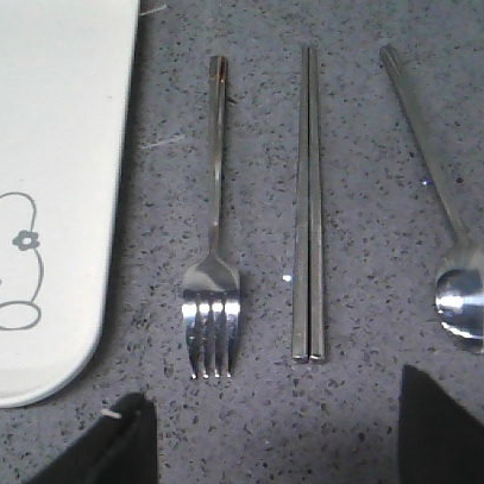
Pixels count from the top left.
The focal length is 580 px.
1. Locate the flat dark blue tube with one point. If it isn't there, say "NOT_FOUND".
NOT_FOUND
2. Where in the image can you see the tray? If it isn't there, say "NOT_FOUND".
(1, 177)
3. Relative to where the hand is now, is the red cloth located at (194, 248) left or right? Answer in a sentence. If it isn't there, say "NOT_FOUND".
NOT_FOUND
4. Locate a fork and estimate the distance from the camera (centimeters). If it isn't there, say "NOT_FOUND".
(213, 237), 26.5 centimeters
